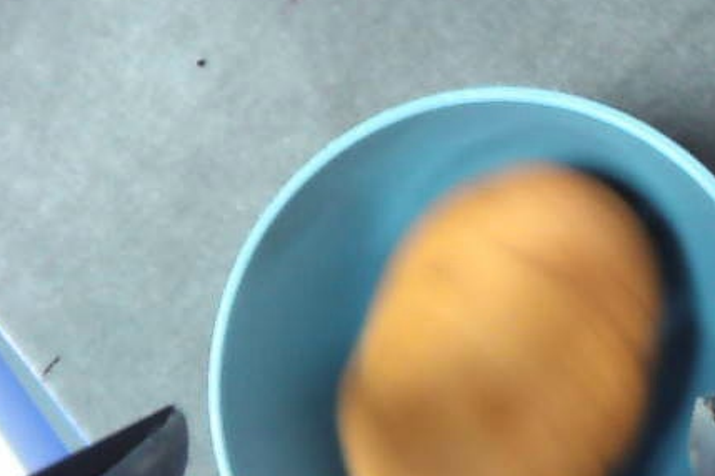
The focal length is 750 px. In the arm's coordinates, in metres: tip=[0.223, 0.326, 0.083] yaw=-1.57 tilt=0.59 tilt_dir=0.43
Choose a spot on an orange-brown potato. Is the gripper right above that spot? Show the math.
Orange-brown potato: at (497, 380)
Going straight down, the gripper lands at: (470, 421)
Error right in the picture: about 0.006 m
Error up in the picture: about 0.008 m
Picture right, in the arm's axes = (cos(yaw), sin(yaw)) = (cos(-1.57), sin(-1.57)) = (0.001, -1.000)
Picture up, in the arm's axes = (-sin(yaw), cos(yaw)) = (1.000, 0.001)
Move = error right * picture right + error up * picture up = 0.006 * (0.001, -1.000) + 0.008 * (1.000, 0.001) = (0.008, -0.006) m
Goal = tip + move = (0.223, 0.326) + (0.008, -0.006) = (0.231, 0.320) m
Length of the move = sqrt(0.008^2 + (-0.006)^2) = 0.010 m
Lined up (within 0.02 m)? 0.010 < 0.02, so yes
